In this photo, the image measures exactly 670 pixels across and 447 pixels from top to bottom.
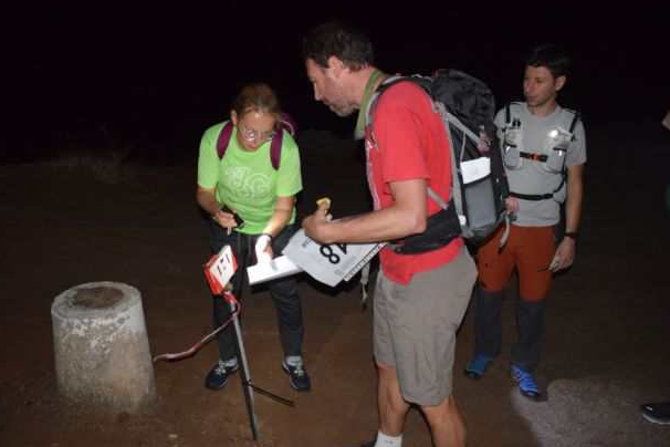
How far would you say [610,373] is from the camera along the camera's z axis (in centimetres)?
452

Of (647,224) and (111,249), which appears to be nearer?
(111,249)

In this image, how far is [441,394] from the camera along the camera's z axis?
282cm

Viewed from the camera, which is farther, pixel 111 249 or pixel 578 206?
pixel 111 249

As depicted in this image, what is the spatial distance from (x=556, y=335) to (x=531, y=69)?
244cm

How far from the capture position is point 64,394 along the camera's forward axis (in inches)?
145

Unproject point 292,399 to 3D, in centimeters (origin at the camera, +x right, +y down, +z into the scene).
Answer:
(-29, 121, 405)

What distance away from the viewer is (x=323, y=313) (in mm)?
5328

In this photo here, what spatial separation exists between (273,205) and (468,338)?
90.3 inches

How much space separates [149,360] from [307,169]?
646cm

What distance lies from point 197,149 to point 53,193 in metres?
9.80

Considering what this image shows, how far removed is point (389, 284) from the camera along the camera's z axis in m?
2.82

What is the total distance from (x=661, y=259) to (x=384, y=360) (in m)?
5.00

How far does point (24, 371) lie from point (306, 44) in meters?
3.02

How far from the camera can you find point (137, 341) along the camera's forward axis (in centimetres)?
357

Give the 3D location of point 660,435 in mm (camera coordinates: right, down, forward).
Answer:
(2132, 1386, 3836)

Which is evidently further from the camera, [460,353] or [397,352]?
[460,353]

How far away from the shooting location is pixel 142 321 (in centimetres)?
360

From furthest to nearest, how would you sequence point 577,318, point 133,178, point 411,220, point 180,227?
point 133,178 > point 180,227 > point 577,318 > point 411,220

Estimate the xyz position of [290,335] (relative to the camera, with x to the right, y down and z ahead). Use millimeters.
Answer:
(-311, 781, 4112)

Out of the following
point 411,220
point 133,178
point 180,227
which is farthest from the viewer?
point 133,178

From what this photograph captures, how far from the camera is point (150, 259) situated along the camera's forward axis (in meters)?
6.07

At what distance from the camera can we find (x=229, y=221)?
347 cm
